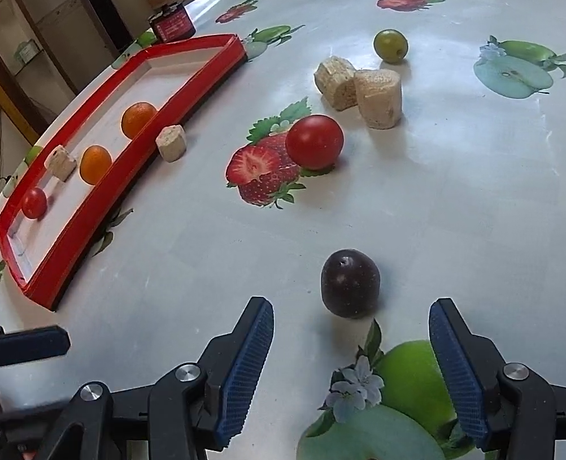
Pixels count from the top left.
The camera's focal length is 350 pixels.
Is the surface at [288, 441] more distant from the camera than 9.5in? nope
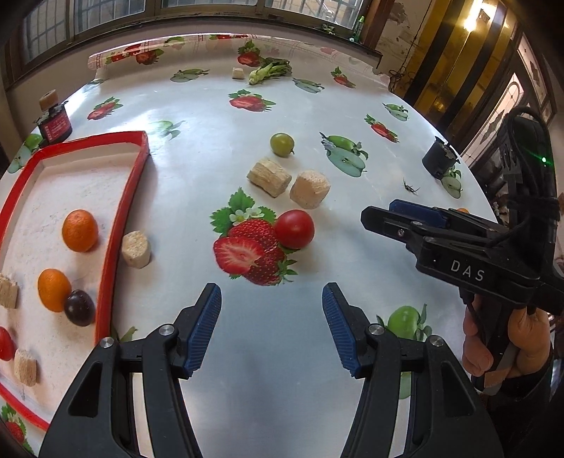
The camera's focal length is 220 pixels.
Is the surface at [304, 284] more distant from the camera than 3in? yep
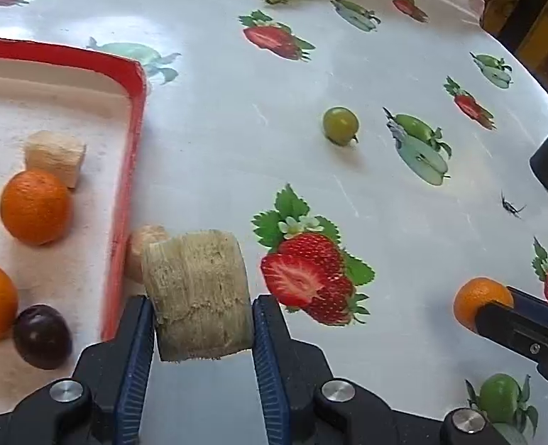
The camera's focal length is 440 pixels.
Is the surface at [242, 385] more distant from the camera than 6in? yep
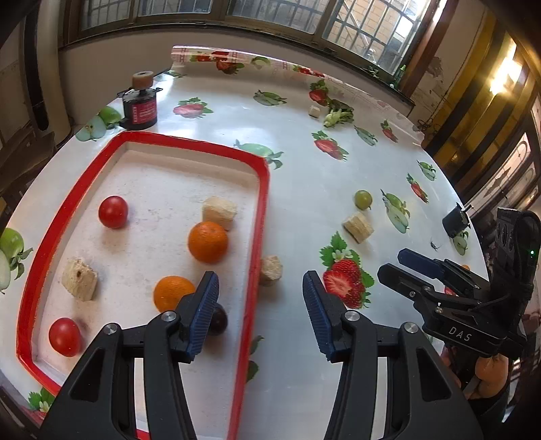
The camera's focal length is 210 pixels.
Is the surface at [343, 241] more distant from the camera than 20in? nope
